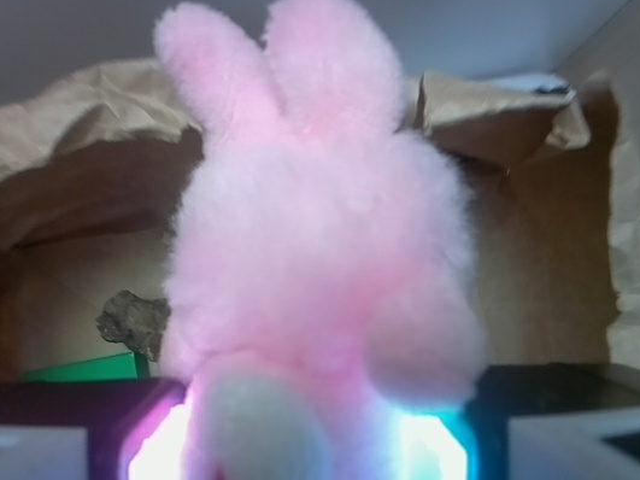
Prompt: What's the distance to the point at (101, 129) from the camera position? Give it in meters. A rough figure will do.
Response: The point at (101, 129) sits about 0.10 meters away.

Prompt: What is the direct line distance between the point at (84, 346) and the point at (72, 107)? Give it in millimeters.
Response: Estimated: 131 millimeters.

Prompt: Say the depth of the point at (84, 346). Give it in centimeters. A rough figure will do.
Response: Estimated at 18 centimeters.

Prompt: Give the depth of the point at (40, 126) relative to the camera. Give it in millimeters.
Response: 98 millimeters.

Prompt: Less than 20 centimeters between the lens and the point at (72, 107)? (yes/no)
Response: Yes.

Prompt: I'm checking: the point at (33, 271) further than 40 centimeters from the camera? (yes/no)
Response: No.

